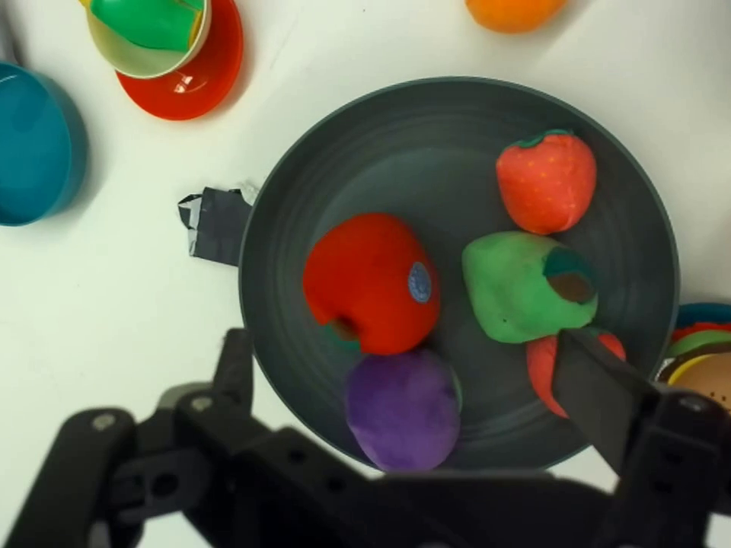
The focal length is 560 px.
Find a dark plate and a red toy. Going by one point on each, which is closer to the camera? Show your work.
Dark plate: pixel (397, 157), depth ~ 34.8 cm
Red toy: pixel (370, 272), depth ~ 30.6 cm
Compare the depths: 30.6 < 34.8
Closer: red toy
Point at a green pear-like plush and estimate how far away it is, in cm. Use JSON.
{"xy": [529, 278], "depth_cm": 27.4}
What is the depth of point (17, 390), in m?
0.482
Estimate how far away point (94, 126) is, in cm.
40.2
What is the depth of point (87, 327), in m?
0.446
